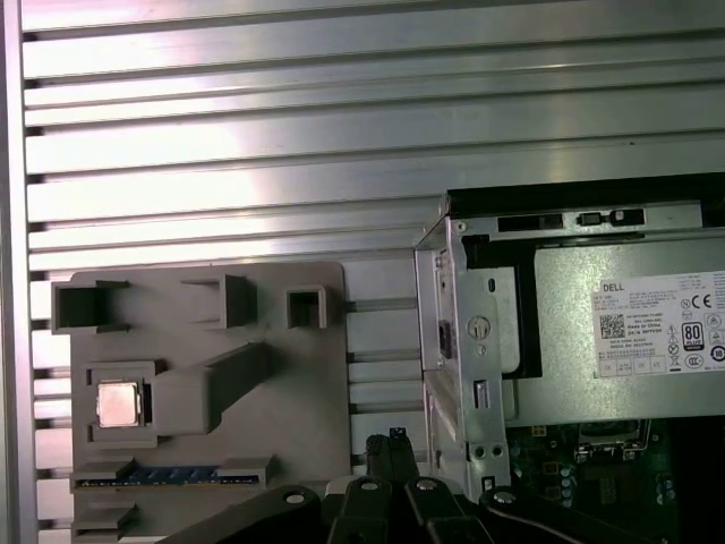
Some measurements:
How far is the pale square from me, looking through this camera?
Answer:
Around 0.337 metres
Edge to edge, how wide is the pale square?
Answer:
Around 0.033 metres
